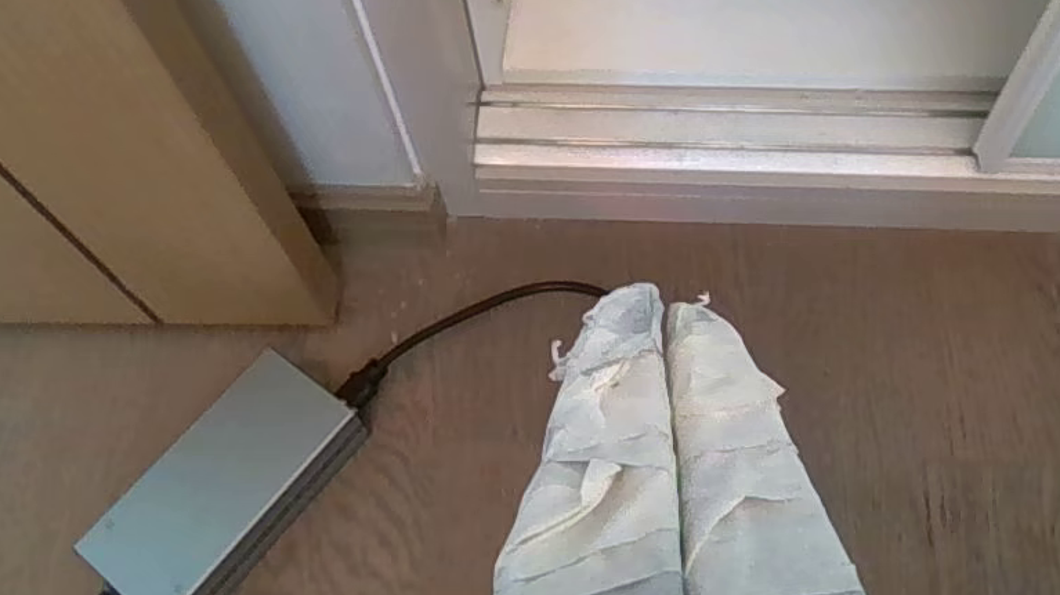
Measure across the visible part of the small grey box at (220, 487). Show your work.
True size ≈ 11.0 cm
Opposite edges: (174, 443), (275, 539)
Size in pixels = √((275 - 174)² + (539 - 443)²) = 139 px
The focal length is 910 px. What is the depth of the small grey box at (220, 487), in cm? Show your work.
Distance from the camera = focal length · true size / size in pixels = 910 · 11.0 / 139 = 72.0 cm
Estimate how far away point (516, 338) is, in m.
0.797
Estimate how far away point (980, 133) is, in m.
0.785
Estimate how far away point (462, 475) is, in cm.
74.2
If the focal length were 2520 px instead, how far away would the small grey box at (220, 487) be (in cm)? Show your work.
Distance from the camera = focal length · true size / size in pixels = 2520 · 11.0 / 139 = 199.4 cm
